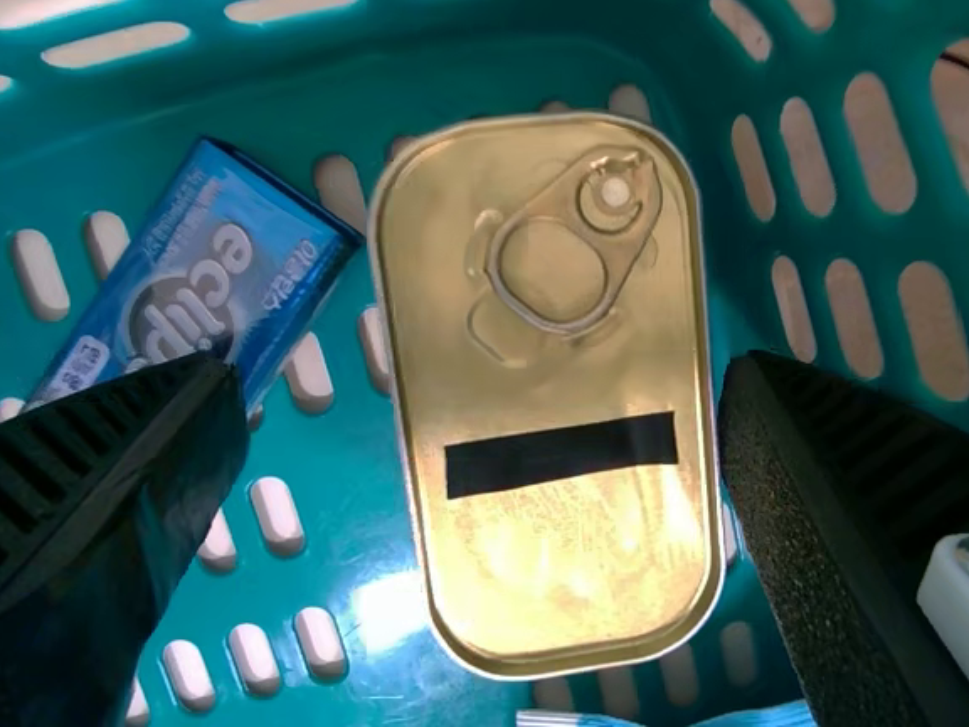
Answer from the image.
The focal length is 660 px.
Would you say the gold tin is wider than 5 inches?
No.

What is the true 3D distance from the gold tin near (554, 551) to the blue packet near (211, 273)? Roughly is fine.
Approximately 3 inches.

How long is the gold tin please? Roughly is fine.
I'd put the gold tin at 4 inches.

